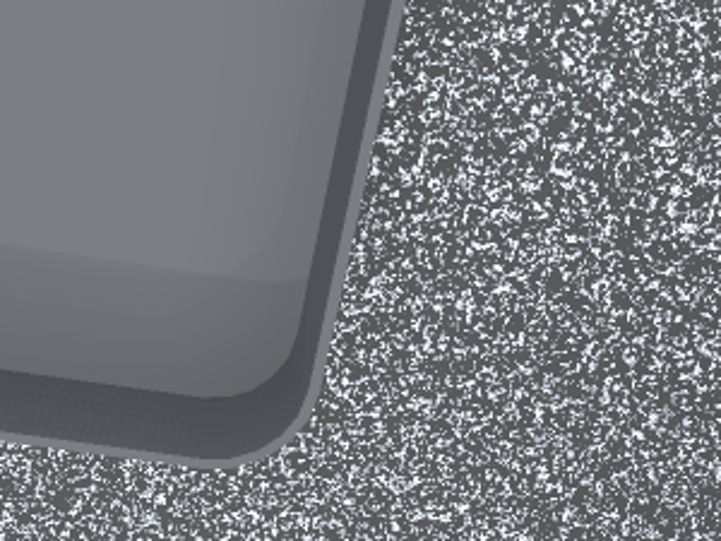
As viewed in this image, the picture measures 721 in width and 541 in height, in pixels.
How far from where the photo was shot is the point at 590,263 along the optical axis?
12.04 inches

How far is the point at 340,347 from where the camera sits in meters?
0.304

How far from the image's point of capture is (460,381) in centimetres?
31.3

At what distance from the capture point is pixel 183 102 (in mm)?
268

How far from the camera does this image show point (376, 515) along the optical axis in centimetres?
32.6

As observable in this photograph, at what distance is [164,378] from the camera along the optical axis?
296 millimetres

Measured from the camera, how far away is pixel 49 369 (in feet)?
0.949
